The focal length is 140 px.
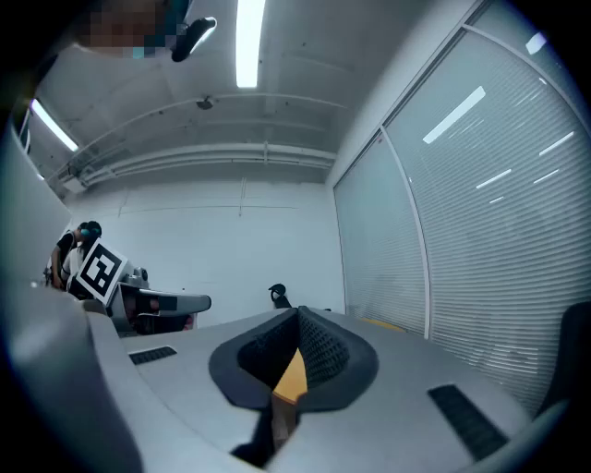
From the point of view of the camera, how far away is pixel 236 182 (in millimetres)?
2178

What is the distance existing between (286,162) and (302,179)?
48.2 cm

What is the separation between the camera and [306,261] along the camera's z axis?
1969mm

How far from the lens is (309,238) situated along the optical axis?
207.2 centimetres

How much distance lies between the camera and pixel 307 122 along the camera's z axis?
2044 millimetres

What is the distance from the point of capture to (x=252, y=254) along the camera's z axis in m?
1.91

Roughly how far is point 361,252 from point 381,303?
1.876ft

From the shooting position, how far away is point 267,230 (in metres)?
2.03

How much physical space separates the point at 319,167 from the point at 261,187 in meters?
1.02

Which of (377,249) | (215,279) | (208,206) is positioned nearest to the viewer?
(377,249)

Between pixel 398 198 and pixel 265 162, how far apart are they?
5.850 ft

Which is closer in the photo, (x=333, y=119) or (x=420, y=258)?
(x=420, y=258)

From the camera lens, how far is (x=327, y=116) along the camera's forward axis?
2.02 meters

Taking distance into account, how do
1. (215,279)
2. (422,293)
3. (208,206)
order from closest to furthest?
1. (422,293)
2. (215,279)
3. (208,206)

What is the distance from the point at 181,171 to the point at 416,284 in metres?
3.66

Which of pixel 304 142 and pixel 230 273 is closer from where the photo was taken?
pixel 230 273

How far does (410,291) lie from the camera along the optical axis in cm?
83.5

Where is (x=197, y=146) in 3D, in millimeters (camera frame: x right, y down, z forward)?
(-1459, -1317, 1571)

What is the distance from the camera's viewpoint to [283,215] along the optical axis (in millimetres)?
2131

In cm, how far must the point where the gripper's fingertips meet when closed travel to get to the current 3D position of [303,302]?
191.7

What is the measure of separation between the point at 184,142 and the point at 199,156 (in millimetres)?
754

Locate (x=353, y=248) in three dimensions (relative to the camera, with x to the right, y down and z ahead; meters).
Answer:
(0.680, 0.151, 1.622)

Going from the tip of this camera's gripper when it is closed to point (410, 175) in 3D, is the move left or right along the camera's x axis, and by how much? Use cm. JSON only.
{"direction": "right", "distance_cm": 85.6}

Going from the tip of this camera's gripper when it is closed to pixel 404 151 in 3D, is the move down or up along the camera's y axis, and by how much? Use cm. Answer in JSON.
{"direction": "up", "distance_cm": 72.6}

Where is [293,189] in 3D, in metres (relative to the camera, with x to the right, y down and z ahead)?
(-0.066, -0.790, 2.291)

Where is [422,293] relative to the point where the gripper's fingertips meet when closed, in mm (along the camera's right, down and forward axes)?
(877, 342, 630)

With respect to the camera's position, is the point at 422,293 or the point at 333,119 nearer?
the point at 422,293
